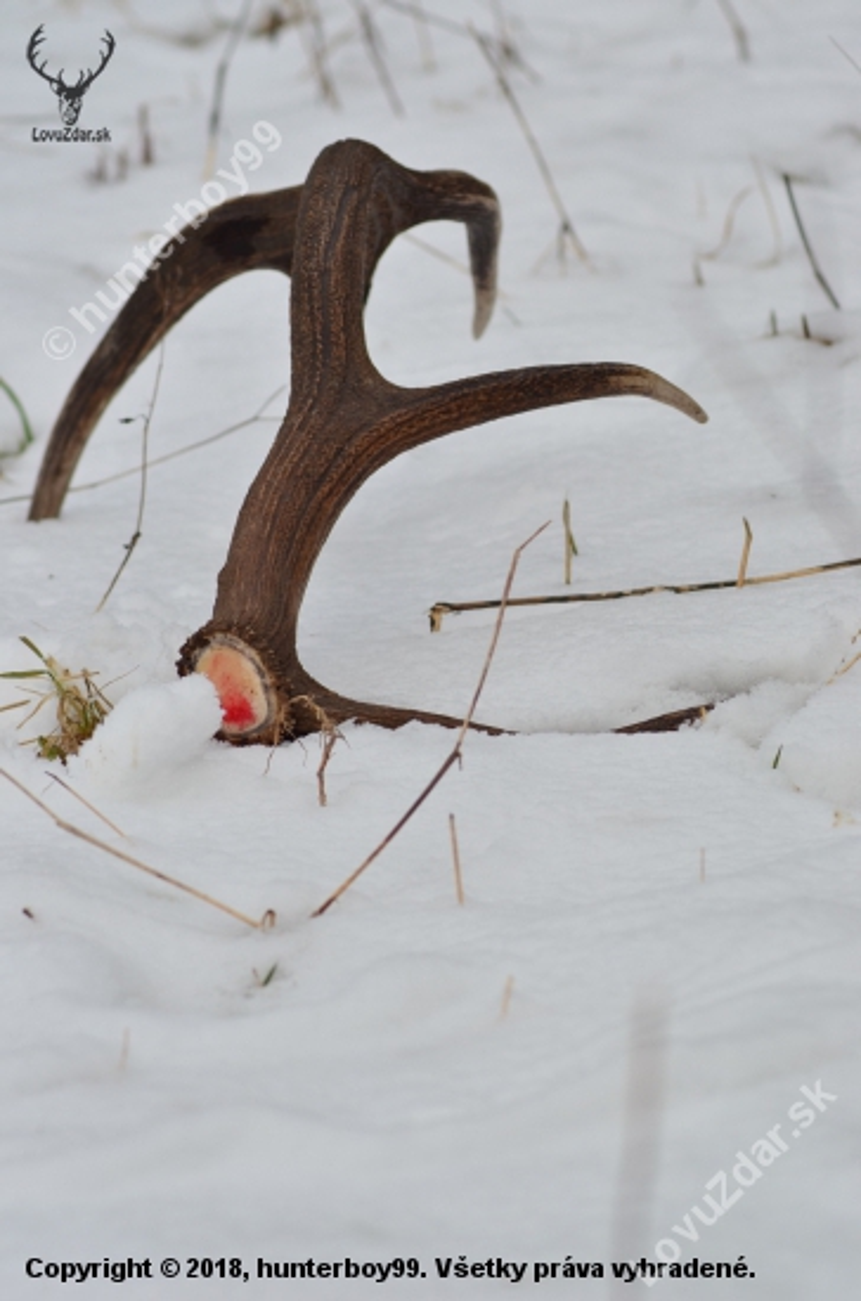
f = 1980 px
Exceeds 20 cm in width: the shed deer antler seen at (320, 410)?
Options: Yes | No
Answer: Yes
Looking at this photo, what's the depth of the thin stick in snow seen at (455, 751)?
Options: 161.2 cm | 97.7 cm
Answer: 97.7 cm
